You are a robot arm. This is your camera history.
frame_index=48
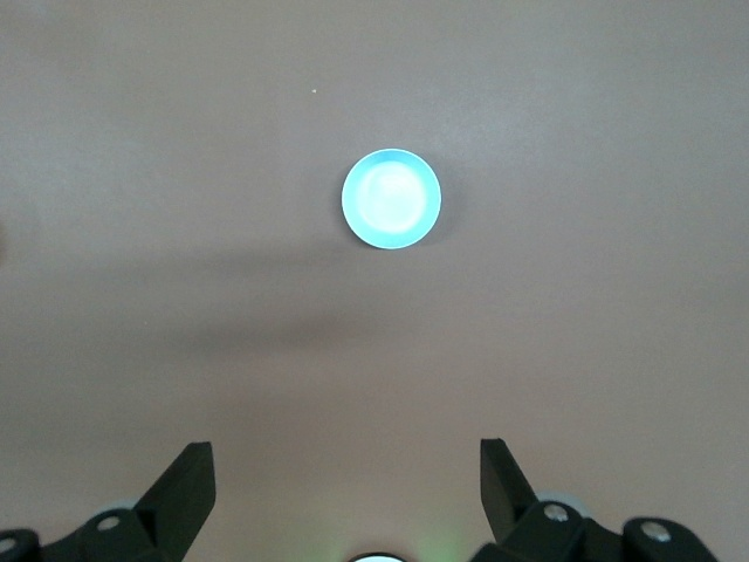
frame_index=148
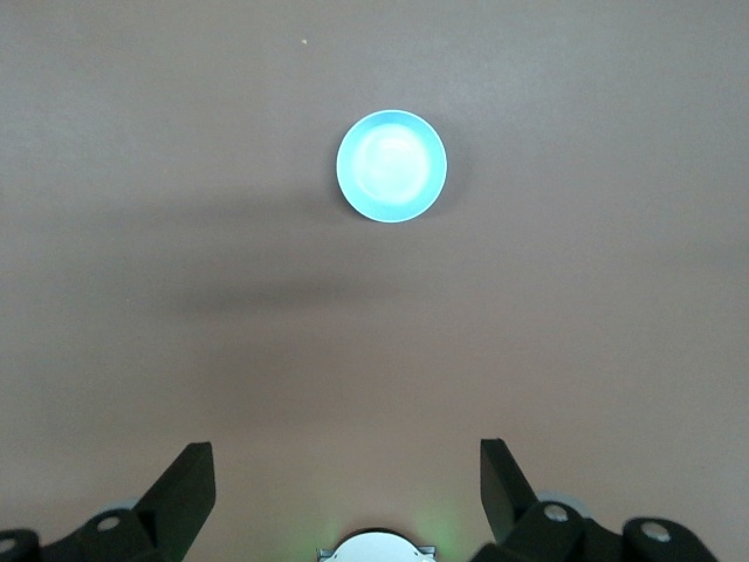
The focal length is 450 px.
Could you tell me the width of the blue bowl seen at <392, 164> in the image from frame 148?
I'd say 125 mm.
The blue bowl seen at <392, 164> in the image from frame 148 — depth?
524 mm or so.
